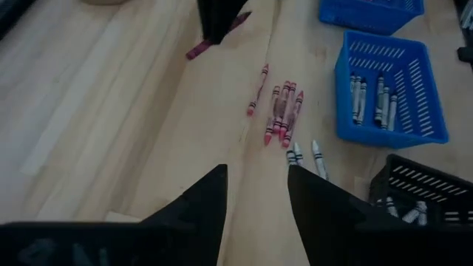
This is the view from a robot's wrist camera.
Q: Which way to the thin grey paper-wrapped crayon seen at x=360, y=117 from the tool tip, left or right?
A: For the thin grey paper-wrapped crayon seen at x=360, y=117, it's right.
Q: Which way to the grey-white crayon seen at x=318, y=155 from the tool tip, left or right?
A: For the grey-white crayon seen at x=318, y=155, it's right.
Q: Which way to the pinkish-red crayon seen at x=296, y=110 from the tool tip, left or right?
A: For the pinkish-red crayon seen at x=296, y=110, it's right.
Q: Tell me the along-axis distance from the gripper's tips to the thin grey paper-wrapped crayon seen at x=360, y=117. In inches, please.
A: About 8.6 in.
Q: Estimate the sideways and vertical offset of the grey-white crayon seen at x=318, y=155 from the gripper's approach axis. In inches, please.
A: To line the gripper up with the grey-white crayon seen at x=318, y=155 in its own frame, it should move 3.6 in right and 2.8 in down.
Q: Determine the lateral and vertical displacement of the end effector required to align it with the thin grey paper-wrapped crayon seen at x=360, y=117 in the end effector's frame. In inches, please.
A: To line the gripper up with the thin grey paper-wrapped crayon seen at x=360, y=117 in its own frame, it should move 6.2 in right and 1.3 in down.
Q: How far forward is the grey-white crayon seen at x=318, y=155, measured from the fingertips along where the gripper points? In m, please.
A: Estimated 0.180 m.
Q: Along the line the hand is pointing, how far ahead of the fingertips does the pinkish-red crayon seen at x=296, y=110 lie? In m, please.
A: That'd be 0.225 m.
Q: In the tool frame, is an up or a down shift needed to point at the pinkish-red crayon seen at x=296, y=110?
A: In the gripper's own frame, the vertical direction toward the pinkish-red crayon seen at x=296, y=110 is down.
